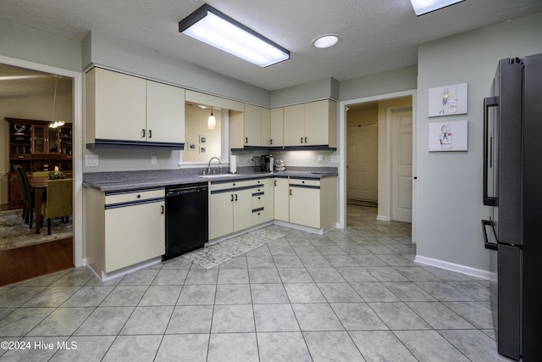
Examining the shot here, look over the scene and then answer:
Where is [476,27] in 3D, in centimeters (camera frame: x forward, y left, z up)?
(243, -203, 151)

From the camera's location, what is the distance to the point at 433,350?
151 centimetres

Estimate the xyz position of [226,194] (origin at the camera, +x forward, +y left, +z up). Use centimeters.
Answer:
(353, 64, -19)

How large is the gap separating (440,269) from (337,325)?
1647 millimetres

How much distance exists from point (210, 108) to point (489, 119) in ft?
12.6

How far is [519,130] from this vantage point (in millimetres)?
1400

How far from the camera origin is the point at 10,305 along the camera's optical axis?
1.98 m

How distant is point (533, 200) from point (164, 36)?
3.32 metres

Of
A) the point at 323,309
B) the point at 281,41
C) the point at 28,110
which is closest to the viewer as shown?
the point at 323,309

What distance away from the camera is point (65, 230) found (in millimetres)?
4047

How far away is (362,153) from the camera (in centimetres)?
672

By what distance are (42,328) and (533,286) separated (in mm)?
3095

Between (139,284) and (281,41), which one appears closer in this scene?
(139,284)

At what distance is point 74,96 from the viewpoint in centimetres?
266

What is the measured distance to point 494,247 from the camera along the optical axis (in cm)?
155

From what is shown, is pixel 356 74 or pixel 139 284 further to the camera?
pixel 356 74

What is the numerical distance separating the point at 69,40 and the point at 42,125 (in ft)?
17.5

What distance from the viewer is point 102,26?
2.42m

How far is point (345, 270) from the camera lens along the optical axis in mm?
2639

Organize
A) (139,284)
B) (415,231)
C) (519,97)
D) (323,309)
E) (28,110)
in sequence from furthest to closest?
(28,110), (415,231), (139,284), (323,309), (519,97)

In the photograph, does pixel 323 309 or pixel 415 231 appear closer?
pixel 323 309

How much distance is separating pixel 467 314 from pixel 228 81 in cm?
394

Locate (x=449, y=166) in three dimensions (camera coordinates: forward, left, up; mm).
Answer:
(2619, -1901, 153)
